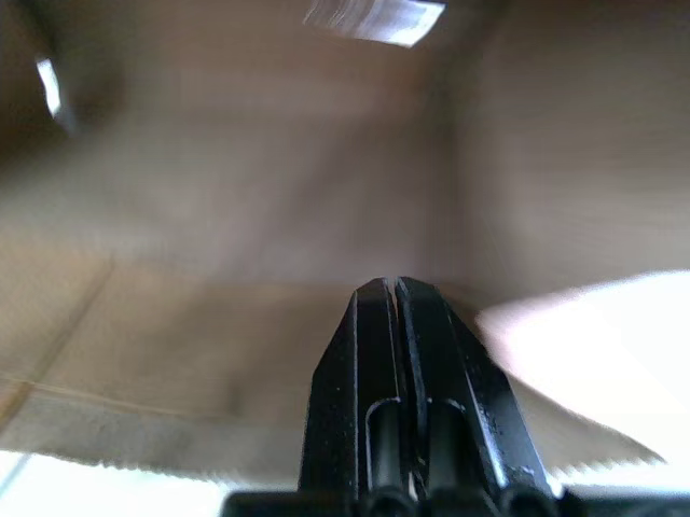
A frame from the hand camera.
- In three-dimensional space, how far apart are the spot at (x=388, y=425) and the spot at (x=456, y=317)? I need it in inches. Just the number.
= 1.0
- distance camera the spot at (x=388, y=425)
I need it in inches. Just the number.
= 2.5
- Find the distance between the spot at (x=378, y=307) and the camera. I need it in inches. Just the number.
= 3.2
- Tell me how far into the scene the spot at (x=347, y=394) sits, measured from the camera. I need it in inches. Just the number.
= 2.6
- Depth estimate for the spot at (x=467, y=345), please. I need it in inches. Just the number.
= 2.8
